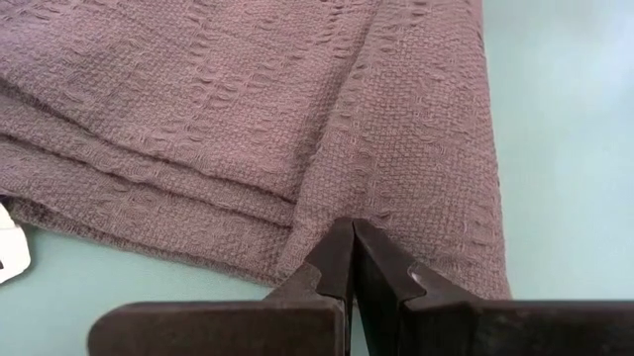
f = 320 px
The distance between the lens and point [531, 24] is 7.5 in.
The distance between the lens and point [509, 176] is 6.0 in.
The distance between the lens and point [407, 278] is 2.6 in.
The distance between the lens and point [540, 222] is 5.8 in.
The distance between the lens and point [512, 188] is 6.0 in.
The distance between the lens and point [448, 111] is 4.7 in.
